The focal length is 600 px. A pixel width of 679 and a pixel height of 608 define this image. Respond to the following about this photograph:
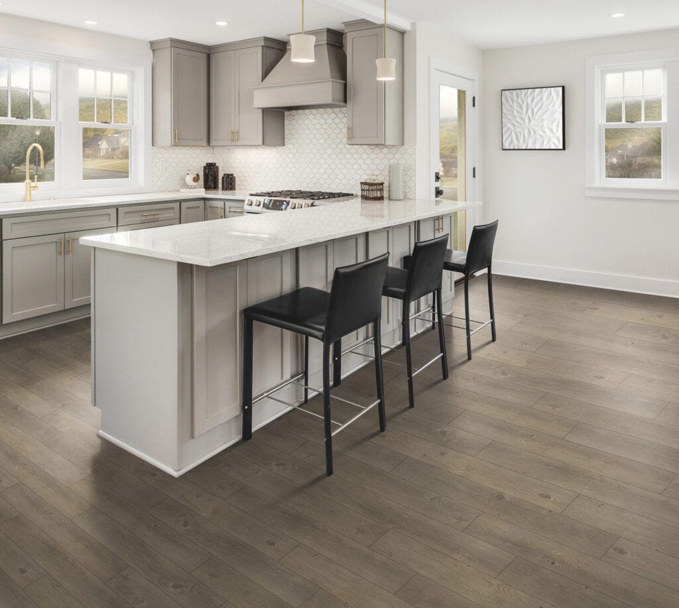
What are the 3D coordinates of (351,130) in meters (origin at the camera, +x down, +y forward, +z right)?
(-1.54, 5.28, 0.11)

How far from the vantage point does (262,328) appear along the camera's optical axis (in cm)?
293

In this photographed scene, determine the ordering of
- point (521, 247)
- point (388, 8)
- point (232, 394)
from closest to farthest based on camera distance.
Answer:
point (232, 394), point (388, 8), point (521, 247)

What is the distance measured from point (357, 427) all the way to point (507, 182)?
4252 mm

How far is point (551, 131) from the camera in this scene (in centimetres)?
598

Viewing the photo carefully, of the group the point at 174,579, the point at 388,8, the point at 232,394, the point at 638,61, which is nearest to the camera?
the point at 174,579

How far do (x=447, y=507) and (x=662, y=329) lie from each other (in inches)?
123

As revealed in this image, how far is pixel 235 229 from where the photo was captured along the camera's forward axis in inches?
121

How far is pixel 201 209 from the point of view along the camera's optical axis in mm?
6000

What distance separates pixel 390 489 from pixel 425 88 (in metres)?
3.92

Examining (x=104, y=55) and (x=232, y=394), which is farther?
(x=104, y=55)

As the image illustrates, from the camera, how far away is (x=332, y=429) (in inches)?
116

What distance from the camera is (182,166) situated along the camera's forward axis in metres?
6.47

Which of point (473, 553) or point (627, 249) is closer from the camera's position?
point (473, 553)

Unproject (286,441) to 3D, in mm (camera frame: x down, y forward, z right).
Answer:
(653, 2842, -251)

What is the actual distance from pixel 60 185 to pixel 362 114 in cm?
277

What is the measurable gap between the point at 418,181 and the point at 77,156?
10.2ft

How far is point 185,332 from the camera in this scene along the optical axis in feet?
8.14

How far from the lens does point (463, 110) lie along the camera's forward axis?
235 inches

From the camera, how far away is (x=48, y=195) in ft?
17.1

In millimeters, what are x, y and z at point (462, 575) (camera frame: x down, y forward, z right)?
(877, 1931, 398)

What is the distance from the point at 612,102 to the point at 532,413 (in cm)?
394

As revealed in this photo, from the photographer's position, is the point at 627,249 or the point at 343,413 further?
the point at 627,249
